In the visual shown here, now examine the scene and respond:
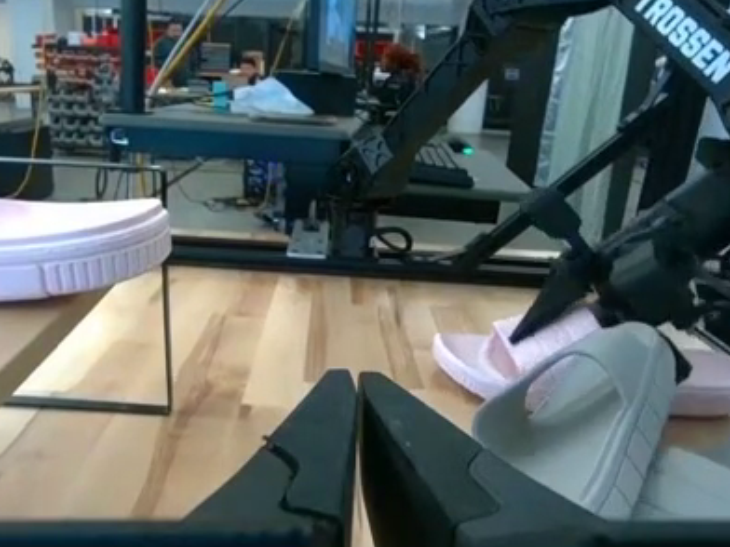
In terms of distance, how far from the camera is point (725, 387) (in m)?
0.490

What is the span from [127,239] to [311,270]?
19.20 inches

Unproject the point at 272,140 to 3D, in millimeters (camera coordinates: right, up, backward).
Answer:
(-154, 220, -995)

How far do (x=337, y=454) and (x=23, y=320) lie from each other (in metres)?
0.194

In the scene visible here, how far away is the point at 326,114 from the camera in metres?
1.147

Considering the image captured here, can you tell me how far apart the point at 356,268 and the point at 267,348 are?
0.228m

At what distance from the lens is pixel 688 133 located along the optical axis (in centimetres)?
73.5

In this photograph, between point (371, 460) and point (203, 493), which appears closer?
point (371, 460)

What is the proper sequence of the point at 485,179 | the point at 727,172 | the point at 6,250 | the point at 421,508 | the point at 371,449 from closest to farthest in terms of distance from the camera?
the point at 421,508
the point at 371,449
the point at 6,250
the point at 727,172
the point at 485,179

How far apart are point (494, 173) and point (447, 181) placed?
0.204 meters

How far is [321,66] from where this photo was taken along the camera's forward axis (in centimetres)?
116.8

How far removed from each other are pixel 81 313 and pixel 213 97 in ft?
3.776

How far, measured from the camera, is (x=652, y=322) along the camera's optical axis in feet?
1.451

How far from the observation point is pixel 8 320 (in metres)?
0.217

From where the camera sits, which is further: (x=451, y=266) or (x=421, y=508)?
(x=451, y=266)

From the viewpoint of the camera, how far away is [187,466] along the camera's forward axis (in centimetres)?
37.3

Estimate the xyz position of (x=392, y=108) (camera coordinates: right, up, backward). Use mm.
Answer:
(28, 185, -692)

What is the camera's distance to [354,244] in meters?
0.768

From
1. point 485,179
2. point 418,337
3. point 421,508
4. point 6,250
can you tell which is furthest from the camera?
point 485,179

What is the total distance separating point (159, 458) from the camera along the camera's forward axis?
377 millimetres

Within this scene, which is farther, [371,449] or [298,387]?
[298,387]

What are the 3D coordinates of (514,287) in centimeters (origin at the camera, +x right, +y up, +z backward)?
(17.7, -1.7, -74.6)

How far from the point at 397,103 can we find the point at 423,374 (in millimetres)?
325
